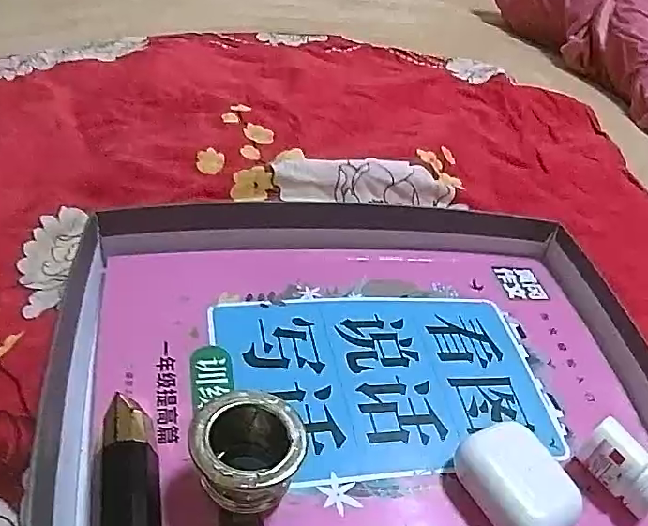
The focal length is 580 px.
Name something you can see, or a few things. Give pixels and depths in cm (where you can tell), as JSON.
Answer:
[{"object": "shallow tray", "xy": [571, 326], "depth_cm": 33.6}, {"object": "small brass cup", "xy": [246, 458]}, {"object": "dark pointed crystal", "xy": [126, 507], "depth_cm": 18.3}, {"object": "small white bottle", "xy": [623, 466], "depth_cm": 22.8}, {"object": "white earbud case", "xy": [515, 487], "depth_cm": 21.3}]

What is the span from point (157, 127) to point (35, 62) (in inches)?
10.56

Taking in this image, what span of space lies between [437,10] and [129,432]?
1.111 metres

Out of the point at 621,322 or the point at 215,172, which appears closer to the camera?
the point at 621,322

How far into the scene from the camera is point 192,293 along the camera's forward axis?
31.0cm

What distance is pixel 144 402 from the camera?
0.808 ft

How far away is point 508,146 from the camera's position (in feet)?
1.802

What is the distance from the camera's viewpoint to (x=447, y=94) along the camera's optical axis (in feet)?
2.054

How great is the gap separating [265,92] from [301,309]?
0.289 meters

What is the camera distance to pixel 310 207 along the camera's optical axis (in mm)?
347

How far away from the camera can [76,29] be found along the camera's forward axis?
723 mm

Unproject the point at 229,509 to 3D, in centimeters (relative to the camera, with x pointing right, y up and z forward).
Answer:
(-3.6, -9.2, 20.1)

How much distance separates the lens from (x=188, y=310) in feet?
0.980

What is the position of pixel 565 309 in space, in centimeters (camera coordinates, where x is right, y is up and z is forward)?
(15.3, -2.3, 34.7)

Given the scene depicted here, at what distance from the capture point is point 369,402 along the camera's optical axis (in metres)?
0.263

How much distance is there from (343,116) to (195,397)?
33.8cm

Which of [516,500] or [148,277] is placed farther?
[148,277]

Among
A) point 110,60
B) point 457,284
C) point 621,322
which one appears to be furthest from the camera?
point 110,60
